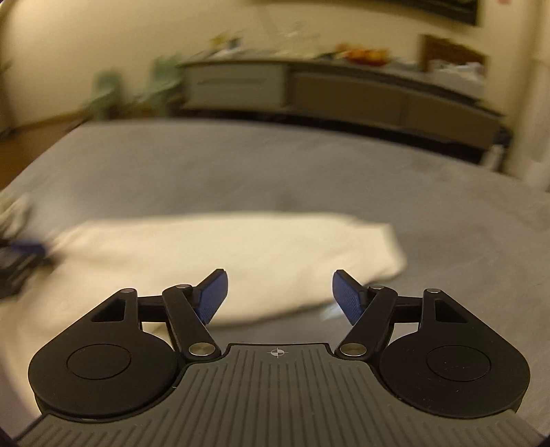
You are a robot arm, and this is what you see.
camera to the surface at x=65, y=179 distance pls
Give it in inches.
13.4
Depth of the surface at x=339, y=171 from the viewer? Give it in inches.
13.3
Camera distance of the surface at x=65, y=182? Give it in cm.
33.2
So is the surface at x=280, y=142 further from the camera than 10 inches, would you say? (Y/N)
Y
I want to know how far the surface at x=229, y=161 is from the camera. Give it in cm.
35.6
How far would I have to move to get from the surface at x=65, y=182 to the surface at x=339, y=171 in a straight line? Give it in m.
0.461
